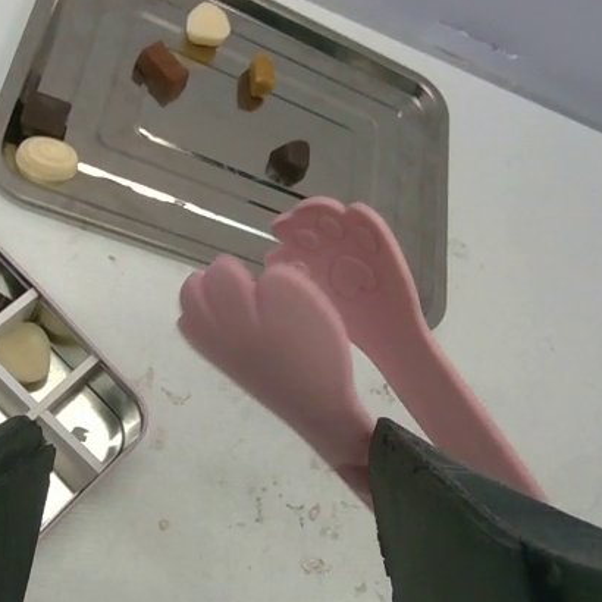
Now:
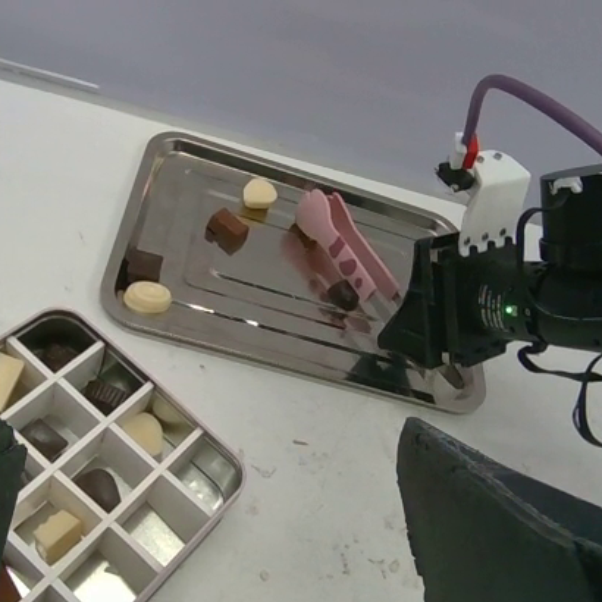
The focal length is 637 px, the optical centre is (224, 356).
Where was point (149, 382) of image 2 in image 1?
[31, 289]
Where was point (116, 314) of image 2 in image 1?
[3, 181]
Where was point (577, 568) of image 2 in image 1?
on the gripper
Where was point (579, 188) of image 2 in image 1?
moved
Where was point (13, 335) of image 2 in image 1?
out of view
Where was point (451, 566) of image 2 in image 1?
on the gripper
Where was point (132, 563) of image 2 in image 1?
out of view
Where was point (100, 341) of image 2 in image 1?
out of view
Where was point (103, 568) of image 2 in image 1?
out of view
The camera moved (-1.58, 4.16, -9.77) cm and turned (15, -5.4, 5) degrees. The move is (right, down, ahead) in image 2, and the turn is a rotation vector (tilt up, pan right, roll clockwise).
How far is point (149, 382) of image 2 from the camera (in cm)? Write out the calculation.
Same point in image 1: (31, 289)
Lens distortion: small
Corrected for the turn = (31, 289) rotated by (-15, 5.4, -5) degrees = (96, 471)
Parallax in y = 471 - 382 = 89 px
Pixels from centre = 471 - 356 = 115 px
Depth = (focal length * move down - pixels from centre * move ahead) / parallax = (637 * 4.16 - 115 * (-9.77)) / 89 = (2649.92 - (-1123.55)) / 89 = 3773.47 / 89 = 42.4 cm
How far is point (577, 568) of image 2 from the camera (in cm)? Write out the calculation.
Same point in image 1: it moves with the camera, so can't triangulate
Depth: about 7.2 cm
